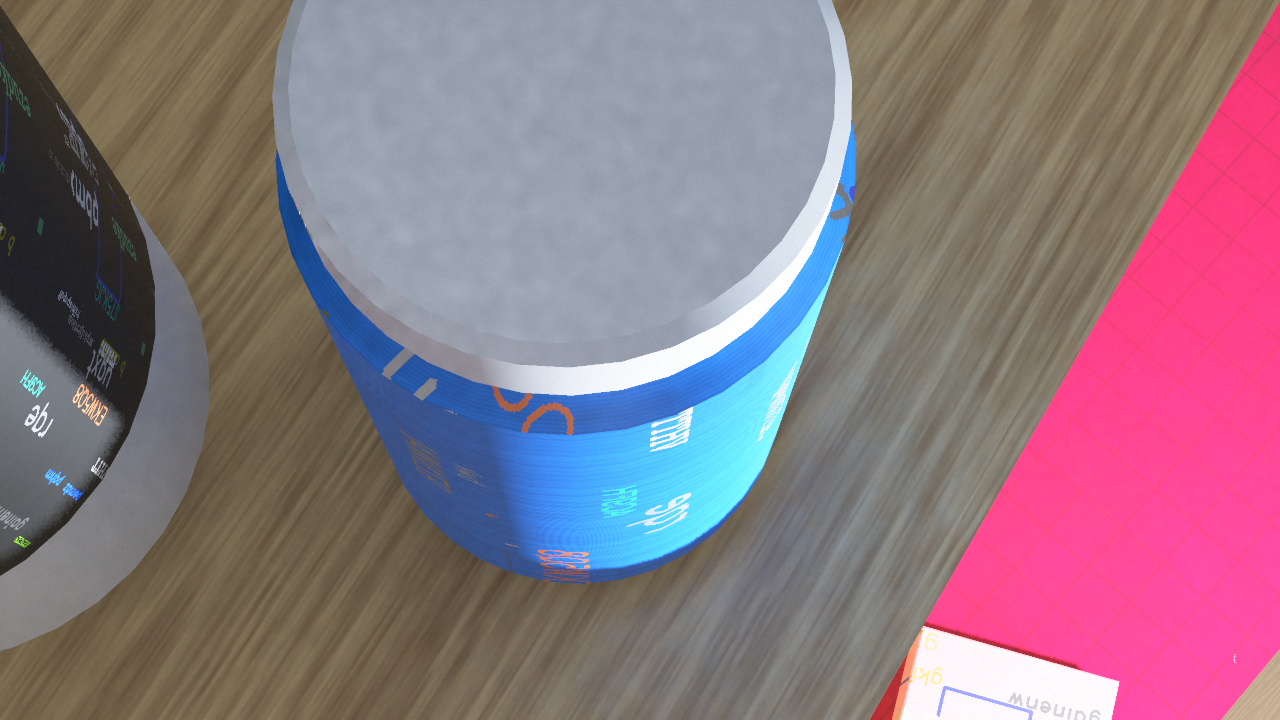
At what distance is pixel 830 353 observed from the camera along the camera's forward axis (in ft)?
1.063

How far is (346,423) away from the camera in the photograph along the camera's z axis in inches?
12.58

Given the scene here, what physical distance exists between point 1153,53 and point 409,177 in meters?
0.189

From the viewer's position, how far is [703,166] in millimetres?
197

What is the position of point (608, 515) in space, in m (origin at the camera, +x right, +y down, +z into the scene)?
(-0.004, 0.021, 0.255)

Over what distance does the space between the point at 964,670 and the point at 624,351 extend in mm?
670

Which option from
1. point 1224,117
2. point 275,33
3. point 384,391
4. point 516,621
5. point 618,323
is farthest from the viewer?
point 1224,117

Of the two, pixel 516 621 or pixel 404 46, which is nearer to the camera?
pixel 404 46

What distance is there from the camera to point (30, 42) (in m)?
0.338

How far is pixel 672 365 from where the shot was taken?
0.201 m

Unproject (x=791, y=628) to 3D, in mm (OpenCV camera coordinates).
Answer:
(25, 44, 311)

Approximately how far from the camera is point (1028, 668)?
833 millimetres

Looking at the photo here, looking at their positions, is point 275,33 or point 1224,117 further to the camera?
point 1224,117

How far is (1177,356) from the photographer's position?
904 millimetres

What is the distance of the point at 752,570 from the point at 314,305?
87 millimetres

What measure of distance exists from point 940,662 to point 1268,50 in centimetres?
36.0

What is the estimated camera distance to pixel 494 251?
0.637ft
